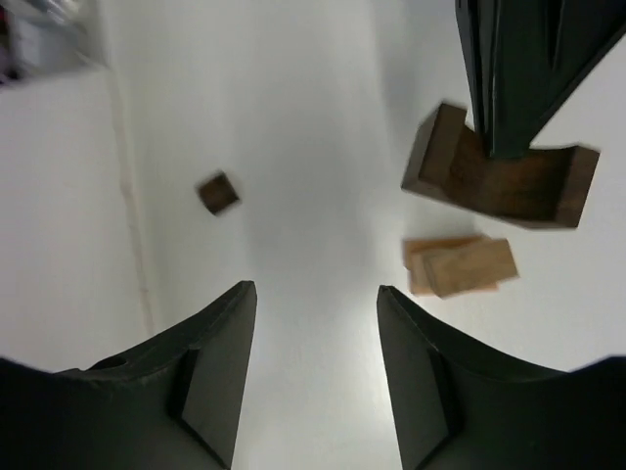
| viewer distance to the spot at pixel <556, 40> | 13.8 centimeters |
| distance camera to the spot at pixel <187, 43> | 37.2 centimeters |
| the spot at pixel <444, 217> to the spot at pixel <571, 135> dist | 13.5 centimeters |
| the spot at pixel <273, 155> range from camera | 36.7 centimeters |
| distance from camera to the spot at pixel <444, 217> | 35.4 centimeters |
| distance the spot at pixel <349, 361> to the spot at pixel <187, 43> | 34.4 centimeters |
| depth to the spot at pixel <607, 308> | 34.3 centimeters |
